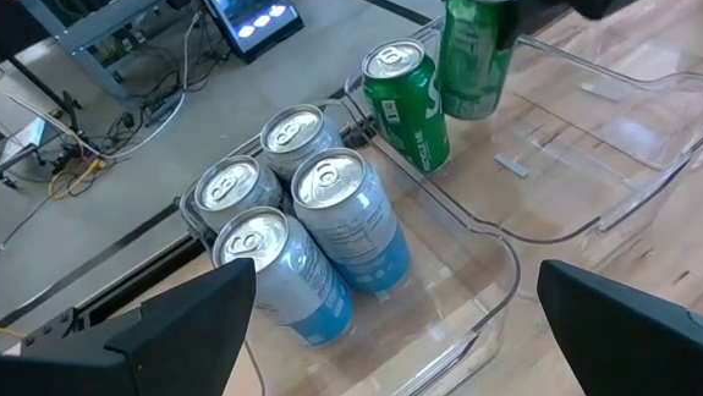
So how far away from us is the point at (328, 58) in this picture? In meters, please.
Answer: 2.34
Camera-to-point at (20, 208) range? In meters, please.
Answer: 2.47
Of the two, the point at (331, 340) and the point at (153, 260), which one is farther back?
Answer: point at (153, 260)
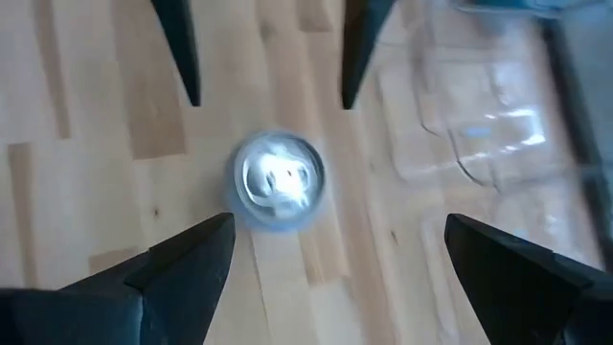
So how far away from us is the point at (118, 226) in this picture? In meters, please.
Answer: 0.26
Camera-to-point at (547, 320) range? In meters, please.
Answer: 0.07
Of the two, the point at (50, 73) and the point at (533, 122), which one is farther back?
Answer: point at (533, 122)
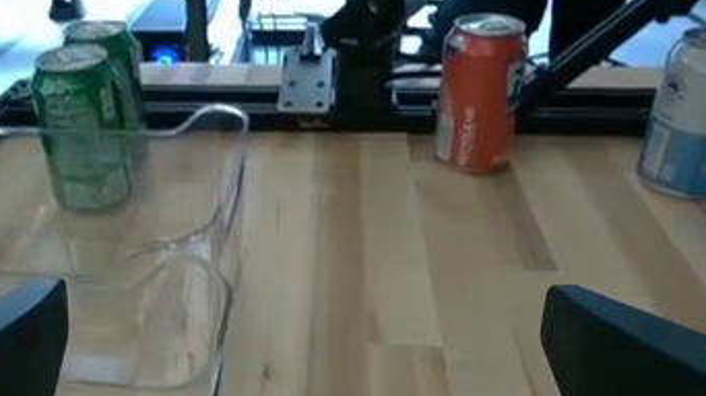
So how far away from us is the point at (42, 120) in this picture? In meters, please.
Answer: 0.47
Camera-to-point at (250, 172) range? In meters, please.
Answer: 0.58
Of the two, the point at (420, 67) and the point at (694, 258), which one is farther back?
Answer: point at (420, 67)
